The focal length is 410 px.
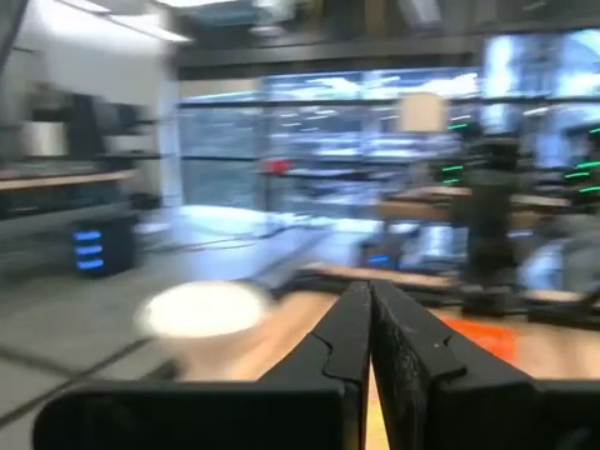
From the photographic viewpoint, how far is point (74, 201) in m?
3.896

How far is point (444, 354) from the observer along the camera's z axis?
64 mm

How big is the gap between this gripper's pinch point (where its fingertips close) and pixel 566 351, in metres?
0.599

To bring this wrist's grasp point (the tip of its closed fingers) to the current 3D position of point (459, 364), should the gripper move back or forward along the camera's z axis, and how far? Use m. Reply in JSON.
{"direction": "back", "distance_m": 0.048}

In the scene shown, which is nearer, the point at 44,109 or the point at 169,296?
the point at 169,296

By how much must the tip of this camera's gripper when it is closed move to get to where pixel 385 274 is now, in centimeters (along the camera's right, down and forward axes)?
(17.5, 9.2, 79.5)

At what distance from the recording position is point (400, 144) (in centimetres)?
392.9

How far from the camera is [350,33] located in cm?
400.8

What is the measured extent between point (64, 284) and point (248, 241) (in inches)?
68.05

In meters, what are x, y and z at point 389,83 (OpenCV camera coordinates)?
(0.879, -1.389, 3.912)

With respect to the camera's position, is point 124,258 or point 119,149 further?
point 119,149

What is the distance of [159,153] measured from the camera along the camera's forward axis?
4.828 metres

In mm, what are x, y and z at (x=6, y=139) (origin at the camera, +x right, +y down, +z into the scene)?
(-2513, -736, 3694)

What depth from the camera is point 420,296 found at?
74.2cm

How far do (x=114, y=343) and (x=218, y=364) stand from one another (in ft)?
7.952

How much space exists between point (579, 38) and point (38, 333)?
4547mm

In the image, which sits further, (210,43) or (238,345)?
(210,43)

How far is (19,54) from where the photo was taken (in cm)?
388.0

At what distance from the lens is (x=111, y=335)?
254.4 centimetres

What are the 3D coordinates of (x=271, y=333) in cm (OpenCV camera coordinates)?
(-4.3, 17.0, 64.2)

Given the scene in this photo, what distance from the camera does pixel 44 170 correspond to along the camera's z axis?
3538 millimetres

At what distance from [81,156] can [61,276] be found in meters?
1.202

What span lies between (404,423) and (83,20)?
202.98 inches

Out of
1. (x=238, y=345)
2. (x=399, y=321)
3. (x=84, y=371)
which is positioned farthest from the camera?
(x=84, y=371)

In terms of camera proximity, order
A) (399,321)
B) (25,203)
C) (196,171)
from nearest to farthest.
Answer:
(399,321), (25,203), (196,171)

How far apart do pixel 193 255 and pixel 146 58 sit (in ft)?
7.790

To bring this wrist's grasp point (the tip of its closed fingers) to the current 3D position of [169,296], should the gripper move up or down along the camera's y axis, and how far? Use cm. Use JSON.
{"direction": "down", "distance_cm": 3.6}
